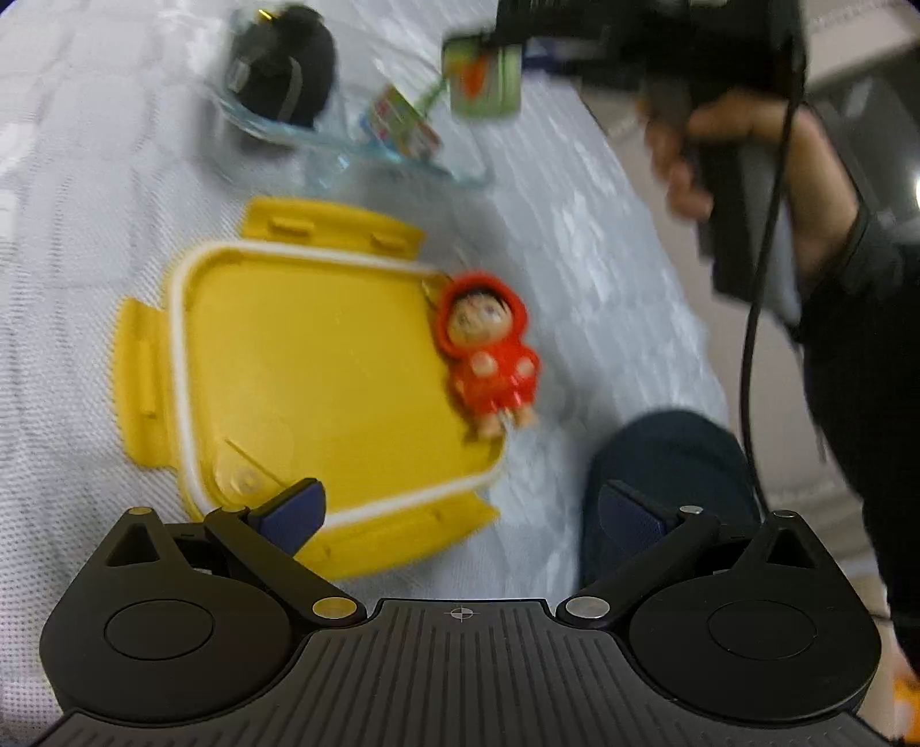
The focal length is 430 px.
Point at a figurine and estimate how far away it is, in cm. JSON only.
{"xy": [480, 322], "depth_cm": 22.8}
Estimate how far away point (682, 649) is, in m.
0.05
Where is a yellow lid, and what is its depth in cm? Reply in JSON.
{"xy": [282, 364], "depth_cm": 18.0}
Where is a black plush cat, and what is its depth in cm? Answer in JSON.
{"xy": [282, 61], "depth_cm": 16.2}
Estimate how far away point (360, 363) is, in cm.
21.0
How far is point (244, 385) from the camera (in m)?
0.16
